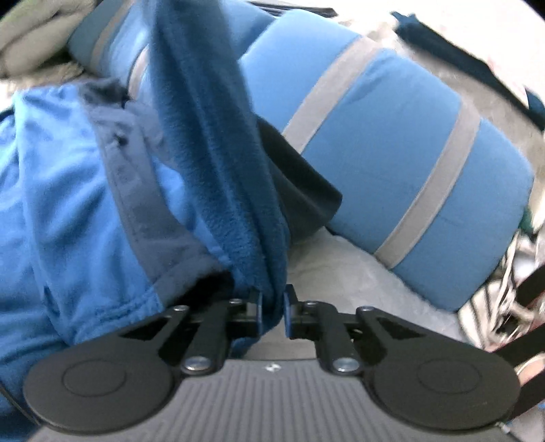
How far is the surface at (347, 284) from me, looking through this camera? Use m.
It's 0.283m away.
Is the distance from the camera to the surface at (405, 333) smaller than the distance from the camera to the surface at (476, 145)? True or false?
true
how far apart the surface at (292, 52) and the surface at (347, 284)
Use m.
Best guess: 0.360m.
